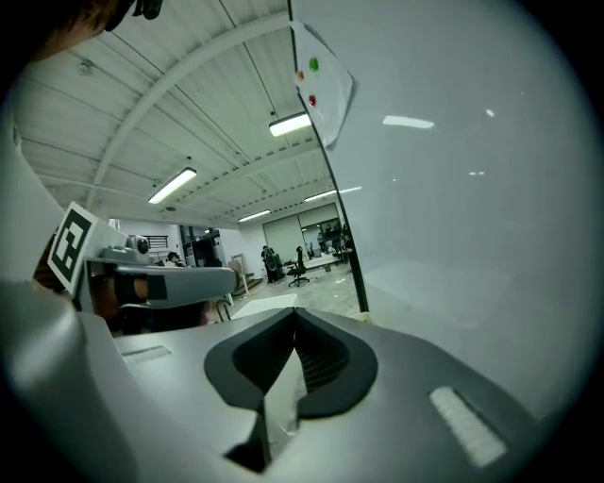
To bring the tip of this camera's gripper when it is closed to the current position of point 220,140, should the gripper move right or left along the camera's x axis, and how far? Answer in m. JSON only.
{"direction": "left", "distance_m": 1.165}

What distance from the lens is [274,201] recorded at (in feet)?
14.277

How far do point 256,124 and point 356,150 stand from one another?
2.164 m

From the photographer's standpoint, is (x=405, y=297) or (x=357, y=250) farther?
(x=357, y=250)

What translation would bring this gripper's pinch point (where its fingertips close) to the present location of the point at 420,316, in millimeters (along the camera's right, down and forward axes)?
(160, 47, 30)

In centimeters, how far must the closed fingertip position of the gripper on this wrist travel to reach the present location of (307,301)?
310.5

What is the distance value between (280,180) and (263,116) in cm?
193.5

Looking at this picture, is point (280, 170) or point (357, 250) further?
point (280, 170)

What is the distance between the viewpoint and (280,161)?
2.426 metres

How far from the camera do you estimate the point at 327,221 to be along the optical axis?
14.901ft

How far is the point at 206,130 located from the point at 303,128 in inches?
56.89

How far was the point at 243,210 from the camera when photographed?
14.212 ft

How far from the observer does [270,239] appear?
15.312 ft

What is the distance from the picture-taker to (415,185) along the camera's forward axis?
0.363 feet

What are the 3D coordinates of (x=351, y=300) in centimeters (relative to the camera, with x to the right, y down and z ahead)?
(92.8, 113.5, 239.1)

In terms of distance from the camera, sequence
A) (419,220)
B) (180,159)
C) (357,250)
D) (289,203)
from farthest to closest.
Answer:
(289,203) → (180,159) → (357,250) → (419,220)

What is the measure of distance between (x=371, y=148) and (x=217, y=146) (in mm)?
2481

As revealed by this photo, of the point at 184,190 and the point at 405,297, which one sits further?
the point at 184,190

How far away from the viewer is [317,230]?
180.40 inches

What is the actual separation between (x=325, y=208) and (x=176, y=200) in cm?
419.3

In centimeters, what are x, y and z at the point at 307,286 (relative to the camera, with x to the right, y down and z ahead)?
(18.5, 132.4, 379.0)

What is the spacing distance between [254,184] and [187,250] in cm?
413.9

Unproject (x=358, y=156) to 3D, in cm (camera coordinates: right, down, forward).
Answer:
(9.2, -13.1, 20.1)

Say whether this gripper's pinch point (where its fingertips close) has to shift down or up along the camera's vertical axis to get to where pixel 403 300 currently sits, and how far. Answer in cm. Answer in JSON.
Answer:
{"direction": "down", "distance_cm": 4.0}

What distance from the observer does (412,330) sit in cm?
15.5

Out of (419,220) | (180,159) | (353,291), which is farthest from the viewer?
(353,291)

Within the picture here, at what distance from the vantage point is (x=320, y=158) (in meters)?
2.906
